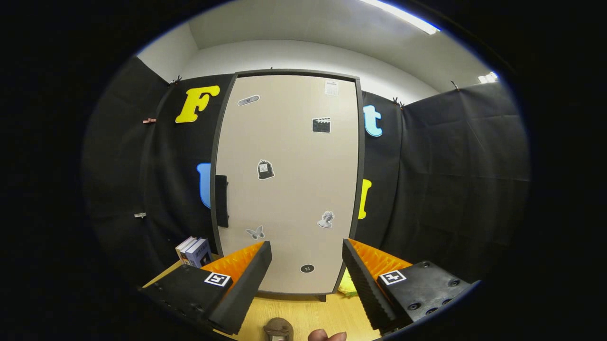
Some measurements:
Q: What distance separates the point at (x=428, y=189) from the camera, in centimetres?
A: About 76.8 cm.
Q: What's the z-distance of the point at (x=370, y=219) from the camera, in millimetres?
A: About 991 mm.
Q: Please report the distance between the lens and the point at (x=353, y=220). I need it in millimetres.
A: About 376 mm.
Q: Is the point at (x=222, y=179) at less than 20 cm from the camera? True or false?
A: False.
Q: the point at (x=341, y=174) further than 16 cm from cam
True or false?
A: True.
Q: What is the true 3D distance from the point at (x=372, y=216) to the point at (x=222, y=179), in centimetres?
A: About 97.8 cm.
